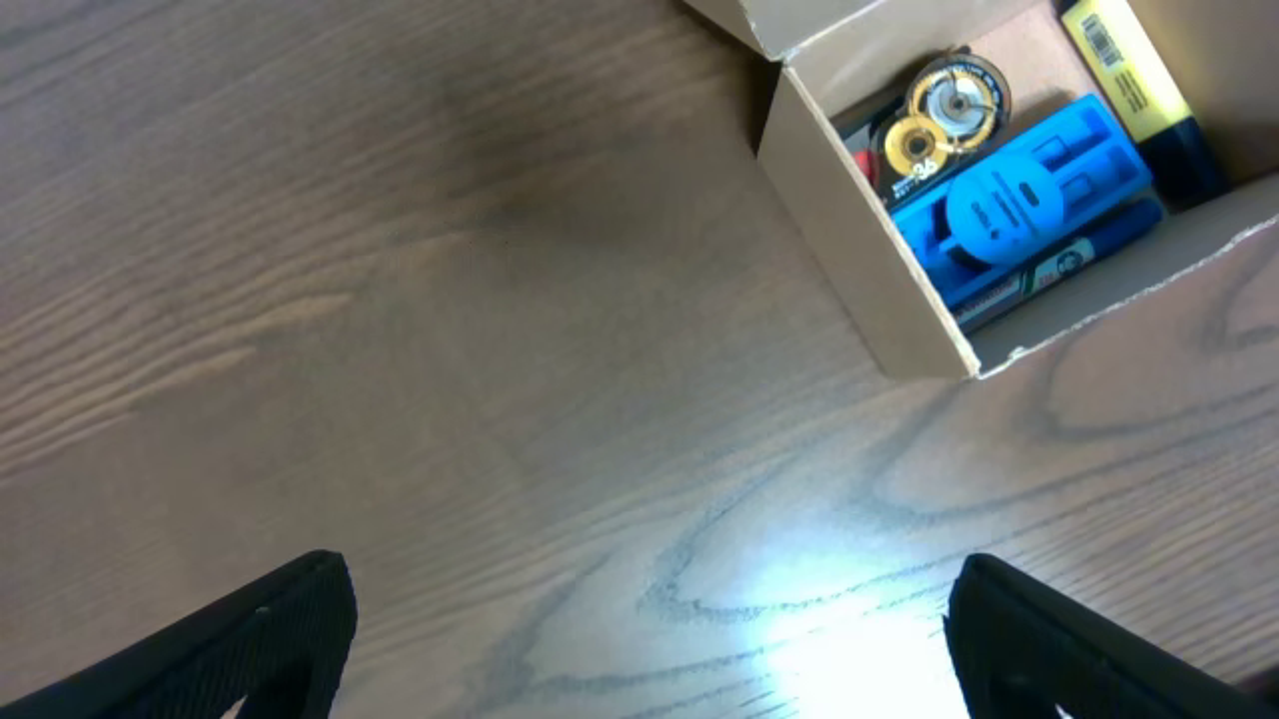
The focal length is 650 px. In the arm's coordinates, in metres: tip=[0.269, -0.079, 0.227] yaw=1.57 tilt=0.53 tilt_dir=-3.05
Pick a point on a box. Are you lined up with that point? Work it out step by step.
Box: pixel (846, 42)
Where the gripper would land: (664, 462)
Error right in the picture ≈ 0.070 m
Error up in the picture ≈ 0.169 m
Picture right, in the arm's axes = (cos(yaw), sin(yaw)) = (cos(1.57), sin(1.57)) = (0.001, 1.000)
Picture up, in the arm's axes = (-sin(yaw), cos(yaw)) = (-1.000, 0.001)
Move = error right · picture right + error up · picture up = 0.070 · (0.001, 1.000) + 0.169 · (-1.000, 0.001) = (-0.169, 0.070) m
Goal = tip + move = (0.269, -0.079) + (-0.169, 0.070) = (0.100, -0.009) m
Length of the move = √((-0.169)² + 0.070²) = 0.183 m
Lined up (within 0.02 m)? 0.183 ≥ 0.02, so no
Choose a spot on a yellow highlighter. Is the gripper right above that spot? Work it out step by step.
Yellow highlighter: pixel (1156, 122)
Where the gripper would land: (664, 462)
Error right in the picture ≈ 0.233 m
Error up in the picture ≈ 0.166 m
Picture right, in the arm's axes = (cos(yaw), sin(yaw)) = (cos(1.57), sin(1.57)) = (0.001, 1.000)
Picture up, in the arm's axes = (-sin(yaw), cos(yaw)) = (-1.000, 0.001)
Move = error right · picture right + error up · picture up = 0.233 · (0.001, 1.000) + 0.166 · (-1.000, 0.001) = (-0.166, 0.233) m
Goal = tip + move = (0.269, -0.079) + (-0.166, 0.233) = (0.103, 0.154) m
Length of the move = √((-0.166)² + 0.233²) = 0.286 m
Lined up (within 0.02 m)? 0.286 ≥ 0.02, so no
